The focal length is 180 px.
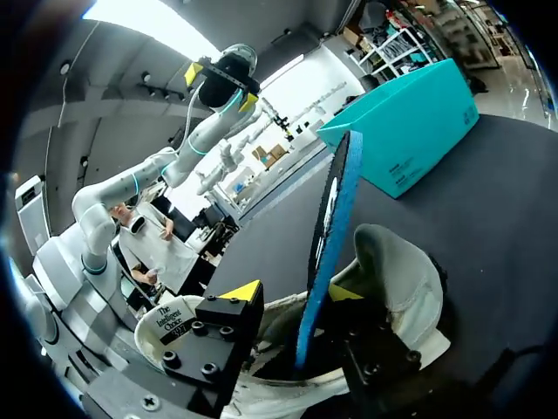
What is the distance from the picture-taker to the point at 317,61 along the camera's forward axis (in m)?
3.515

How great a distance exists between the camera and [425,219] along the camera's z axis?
19.0 centimetres

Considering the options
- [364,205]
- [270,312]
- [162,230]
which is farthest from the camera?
[162,230]

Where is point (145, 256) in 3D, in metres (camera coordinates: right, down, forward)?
(-1.089, 0.306, 1.006)

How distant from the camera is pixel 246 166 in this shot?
4501 mm

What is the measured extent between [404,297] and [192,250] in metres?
1.440

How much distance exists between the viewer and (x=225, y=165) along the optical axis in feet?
5.300

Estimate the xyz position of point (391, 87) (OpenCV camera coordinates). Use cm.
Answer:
(30.6, -39.5, 40.8)

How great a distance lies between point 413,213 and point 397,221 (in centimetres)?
2.7

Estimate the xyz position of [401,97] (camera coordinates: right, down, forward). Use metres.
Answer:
(0.158, -0.170, 0.191)

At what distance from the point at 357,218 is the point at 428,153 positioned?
0.173m

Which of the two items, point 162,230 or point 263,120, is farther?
point 263,120

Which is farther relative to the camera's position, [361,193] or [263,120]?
[263,120]

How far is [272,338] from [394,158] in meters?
0.270

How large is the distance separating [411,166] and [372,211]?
0.335 feet

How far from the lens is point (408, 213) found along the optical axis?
22.2cm

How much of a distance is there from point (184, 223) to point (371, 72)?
5286 mm

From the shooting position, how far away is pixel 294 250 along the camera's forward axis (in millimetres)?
384

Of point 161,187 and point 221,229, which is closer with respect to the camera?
point 221,229

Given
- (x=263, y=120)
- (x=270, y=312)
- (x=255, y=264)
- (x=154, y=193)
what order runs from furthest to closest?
(x=154, y=193), (x=263, y=120), (x=255, y=264), (x=270, y=312)

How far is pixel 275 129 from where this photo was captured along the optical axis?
4118mm

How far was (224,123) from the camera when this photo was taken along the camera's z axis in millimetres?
474

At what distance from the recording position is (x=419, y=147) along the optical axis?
223mm
